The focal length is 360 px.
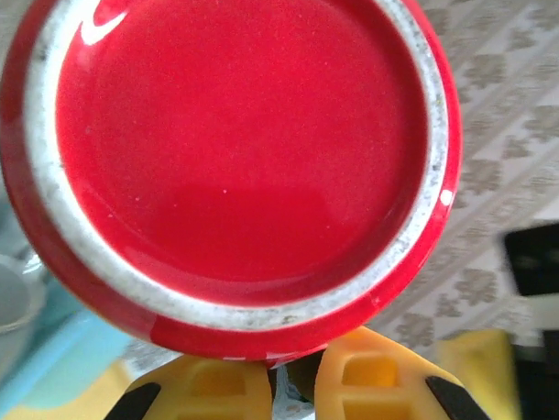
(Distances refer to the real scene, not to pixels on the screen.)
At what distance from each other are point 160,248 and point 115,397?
1.045ft

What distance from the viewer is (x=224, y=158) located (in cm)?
6.5

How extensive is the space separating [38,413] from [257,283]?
297 millimetres

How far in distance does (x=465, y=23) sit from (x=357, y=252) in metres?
0.746

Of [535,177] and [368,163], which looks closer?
[368,163]

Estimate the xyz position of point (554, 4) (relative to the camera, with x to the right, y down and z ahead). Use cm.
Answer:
(45.9, -34.3, 58.3)

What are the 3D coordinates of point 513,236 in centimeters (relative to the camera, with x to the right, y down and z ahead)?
(14.6, 1.6, 21.9)

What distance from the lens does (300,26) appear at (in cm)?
6.7

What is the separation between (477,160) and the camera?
613mm

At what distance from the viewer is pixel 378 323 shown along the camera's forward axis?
0.672 m

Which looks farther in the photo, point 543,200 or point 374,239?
point 543,200

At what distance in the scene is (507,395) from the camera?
17.5cm

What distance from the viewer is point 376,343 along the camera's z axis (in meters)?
0.076

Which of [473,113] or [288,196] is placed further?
[473,113]

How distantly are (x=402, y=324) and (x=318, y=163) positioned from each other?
0.663 m

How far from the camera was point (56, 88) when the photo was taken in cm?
5.8

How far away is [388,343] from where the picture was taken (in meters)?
0.075
